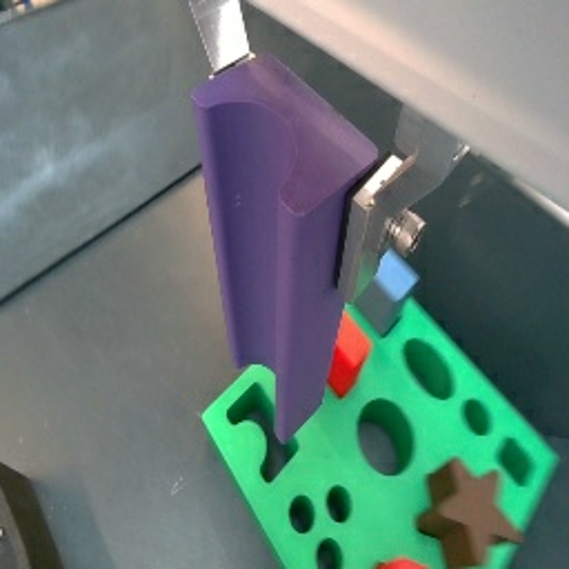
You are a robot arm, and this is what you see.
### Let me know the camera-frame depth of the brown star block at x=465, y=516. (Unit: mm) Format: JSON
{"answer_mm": 239}

